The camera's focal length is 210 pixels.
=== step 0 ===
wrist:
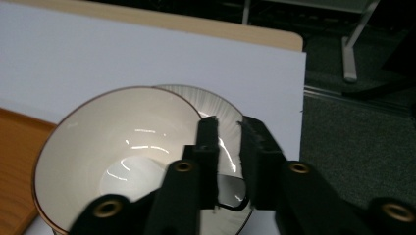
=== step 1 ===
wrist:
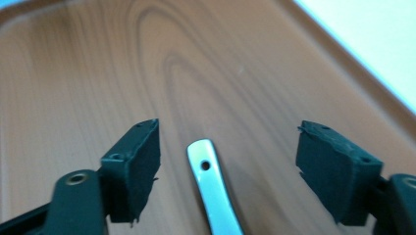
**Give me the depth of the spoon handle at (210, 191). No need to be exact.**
13 centimeters

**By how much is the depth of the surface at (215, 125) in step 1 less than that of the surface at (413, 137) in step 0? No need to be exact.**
91 centimeters

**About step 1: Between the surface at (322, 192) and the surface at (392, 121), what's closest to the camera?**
the surface at (322, 192)

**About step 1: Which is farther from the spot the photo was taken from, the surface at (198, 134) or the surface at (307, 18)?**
the surface at (307, 18)

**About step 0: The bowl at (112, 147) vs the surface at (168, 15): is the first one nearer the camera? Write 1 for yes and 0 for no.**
1

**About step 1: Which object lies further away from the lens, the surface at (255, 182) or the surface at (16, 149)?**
the surface at (16, 149)

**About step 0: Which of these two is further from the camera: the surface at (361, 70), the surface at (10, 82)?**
the surface at (361, 70)

